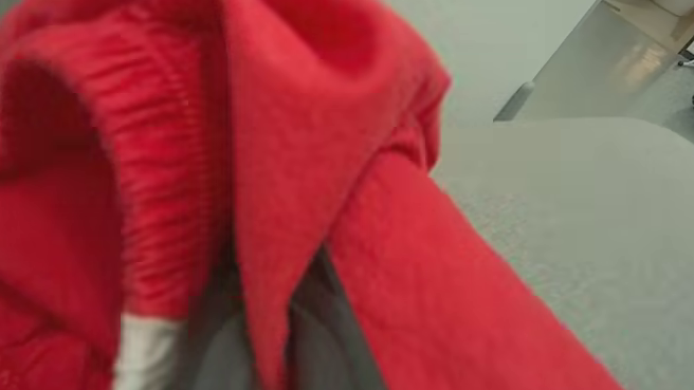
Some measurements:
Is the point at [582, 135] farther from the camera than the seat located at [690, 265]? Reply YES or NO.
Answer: YES.
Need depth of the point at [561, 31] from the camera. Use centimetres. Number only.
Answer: 103.8
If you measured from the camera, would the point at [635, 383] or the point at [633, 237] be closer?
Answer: point at [635, 383]
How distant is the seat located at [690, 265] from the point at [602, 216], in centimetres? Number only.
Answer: 7.9
